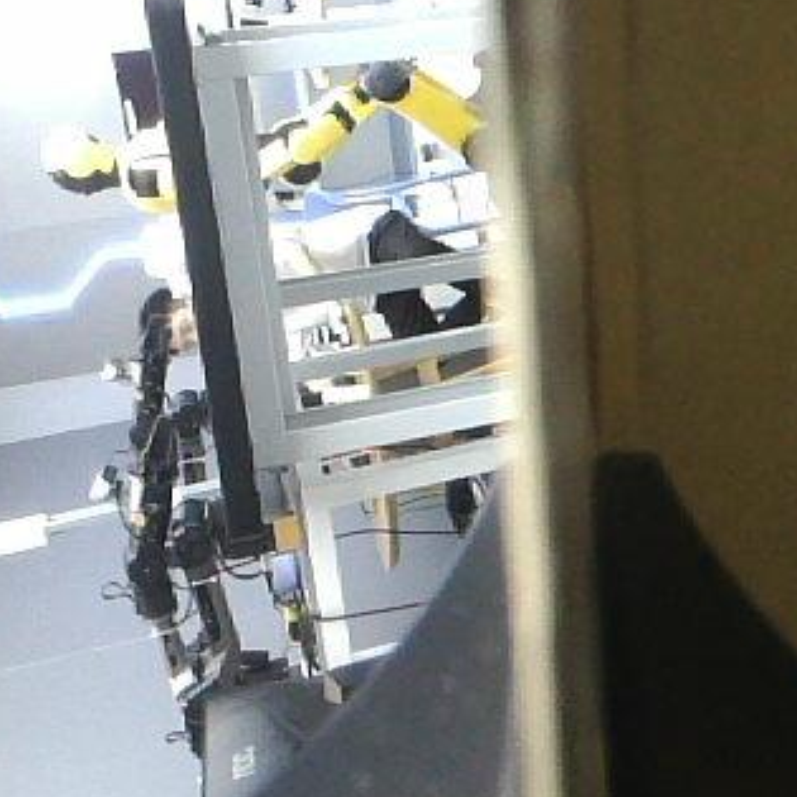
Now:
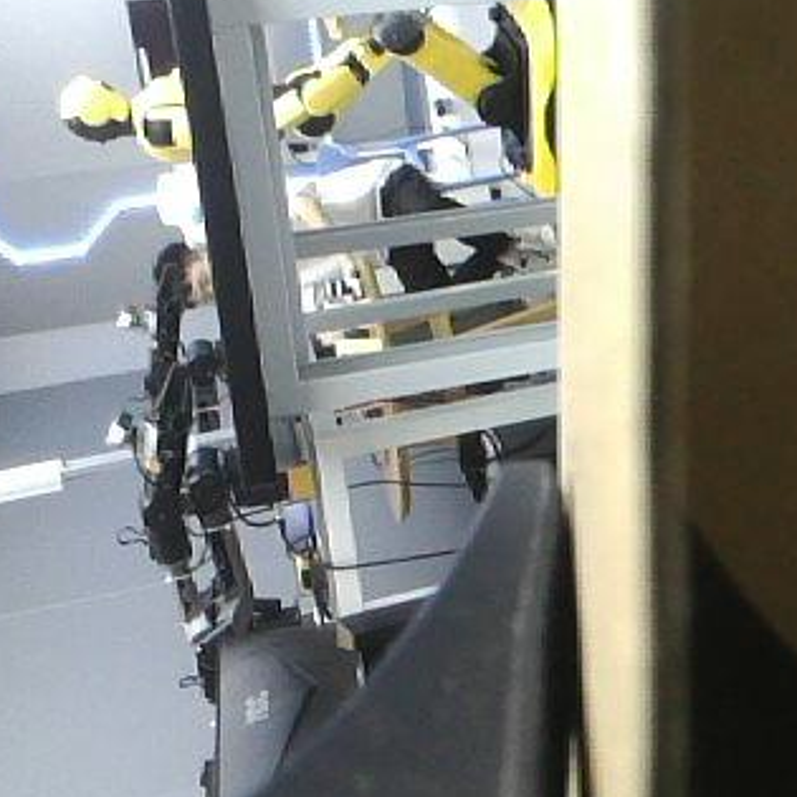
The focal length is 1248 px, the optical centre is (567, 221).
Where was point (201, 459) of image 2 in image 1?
[186, 511]
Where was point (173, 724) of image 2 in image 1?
[159, 781]
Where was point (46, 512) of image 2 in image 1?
[29, 568]
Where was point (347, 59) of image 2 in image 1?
[334, 108]
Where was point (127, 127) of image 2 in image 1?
[112, 178]
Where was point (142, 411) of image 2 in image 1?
[127, 463]
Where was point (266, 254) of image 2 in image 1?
[251, 304]
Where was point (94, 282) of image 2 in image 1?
[79, 333]
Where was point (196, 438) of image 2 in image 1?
[181, 490]
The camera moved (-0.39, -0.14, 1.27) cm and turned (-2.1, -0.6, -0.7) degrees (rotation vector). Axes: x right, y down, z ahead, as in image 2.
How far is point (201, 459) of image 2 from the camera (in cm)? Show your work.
In image 1: (186, 511)
Lens distortion: small
Corrected for the turn = (186, 511) rotated by (2.1, 0.6, 0.7) degrees = (200, 458)
Parallax in x = 200 − 201 = -1 px, too small to triangulate
Estimated depth ≈ 176.5 cm
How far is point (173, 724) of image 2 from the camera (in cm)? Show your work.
In image 1: (159, 781)
Lens distortion: small
Corrected for the turn = (159, 781) rotated by (2.1, 0.6, 0.7) degrees = (173, 720)
Parallax in y = 720 − 724 = -4 px, too small to triangulate
Estimated depth ≈ 303.3 cm
